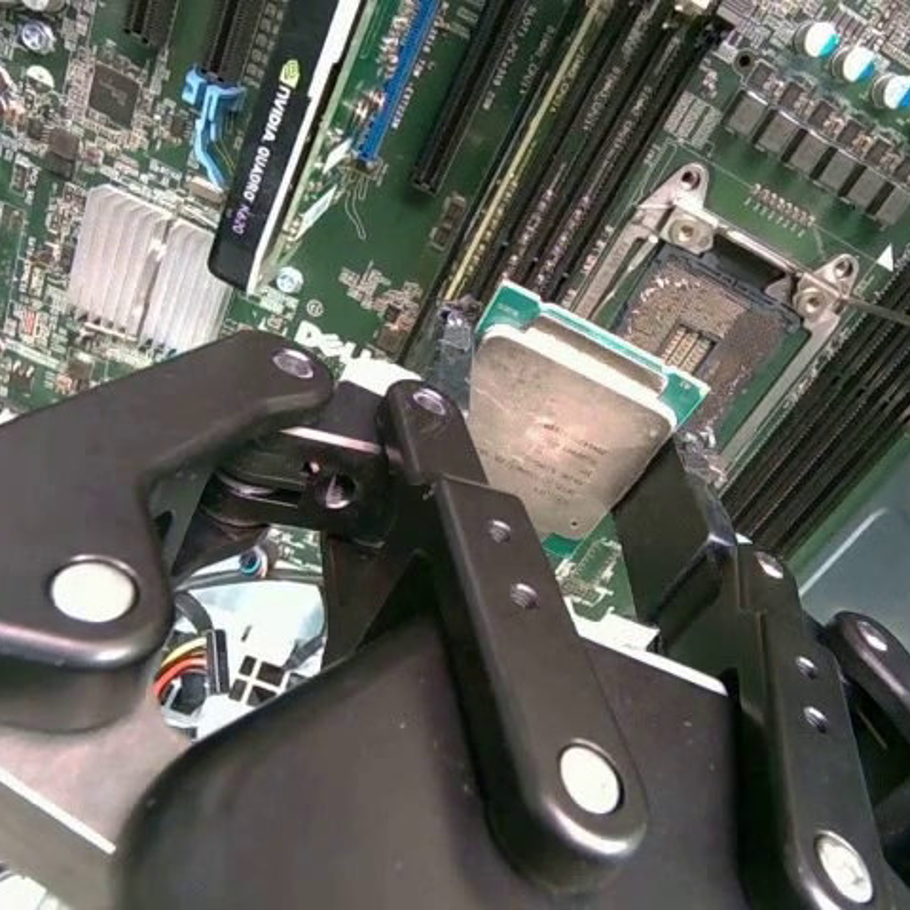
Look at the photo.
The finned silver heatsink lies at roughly nine inches from the camera.
